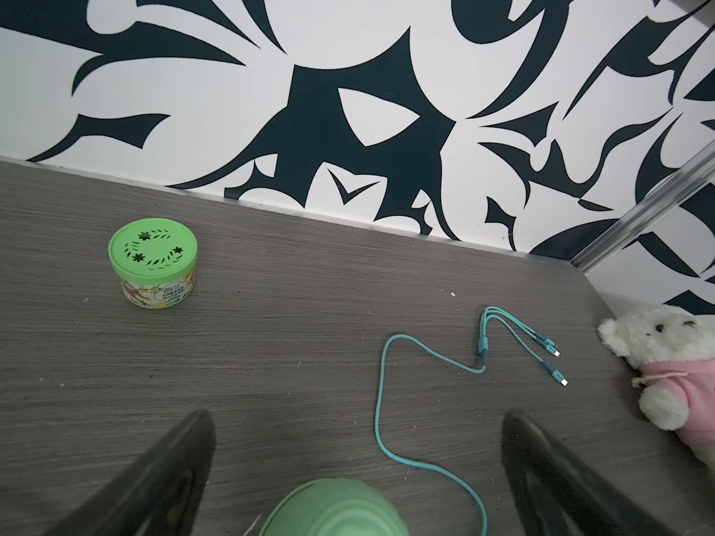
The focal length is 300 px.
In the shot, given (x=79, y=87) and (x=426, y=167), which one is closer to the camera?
(x=79, y=87)

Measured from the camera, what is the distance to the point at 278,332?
0.323 meters

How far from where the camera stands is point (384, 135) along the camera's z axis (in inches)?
16.54

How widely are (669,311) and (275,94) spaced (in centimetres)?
67.9

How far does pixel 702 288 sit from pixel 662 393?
0.853 ft

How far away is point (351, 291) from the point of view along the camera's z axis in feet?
1.311

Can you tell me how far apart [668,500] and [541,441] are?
0.506m

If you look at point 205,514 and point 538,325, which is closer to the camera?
point 205,514

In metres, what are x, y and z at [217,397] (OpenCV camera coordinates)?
(-0.123, 0.106, 0.264)

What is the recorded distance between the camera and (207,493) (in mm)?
224

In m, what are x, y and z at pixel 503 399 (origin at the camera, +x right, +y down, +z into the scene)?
(0.183, 0.153, 0.385)

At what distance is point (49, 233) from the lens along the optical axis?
0.961ft

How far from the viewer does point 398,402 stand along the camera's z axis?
1.077ft

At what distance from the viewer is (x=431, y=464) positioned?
0.989 feet

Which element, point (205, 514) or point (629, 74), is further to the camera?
point (629, 74)

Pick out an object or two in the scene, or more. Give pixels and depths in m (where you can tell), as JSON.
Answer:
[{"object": "teal cable", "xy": [383, 370]}, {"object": "green jar", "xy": [152, 259], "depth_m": 0.261}, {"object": "dome", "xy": [332, 511], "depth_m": 0.151}]

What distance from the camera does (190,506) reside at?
8.6 cm

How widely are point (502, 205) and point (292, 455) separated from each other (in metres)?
0.515
